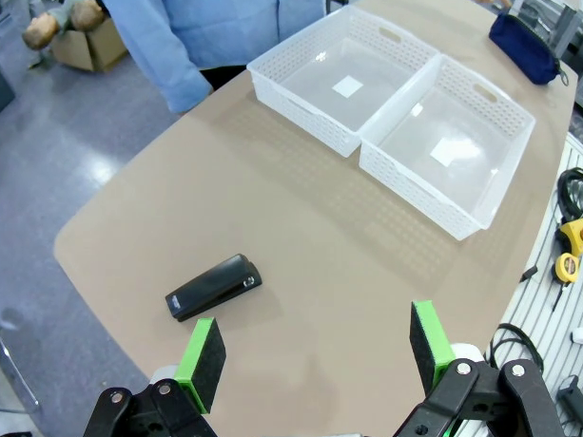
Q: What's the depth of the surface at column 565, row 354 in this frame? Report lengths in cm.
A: About 51.8 centimeters
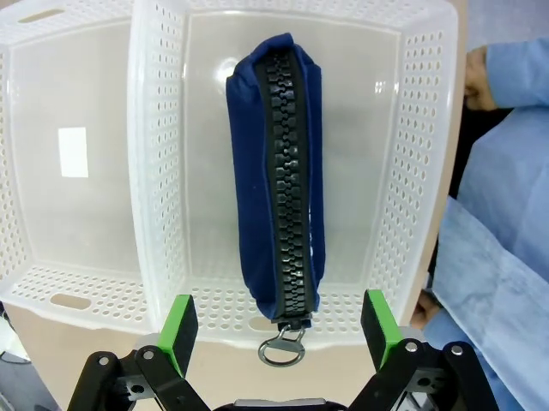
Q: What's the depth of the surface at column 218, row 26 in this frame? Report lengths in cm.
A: About 22.7 centimeters
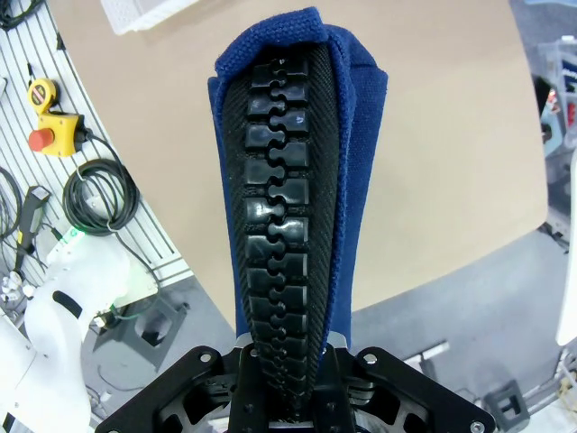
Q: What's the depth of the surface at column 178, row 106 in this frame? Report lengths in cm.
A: About 38.2 centimeters
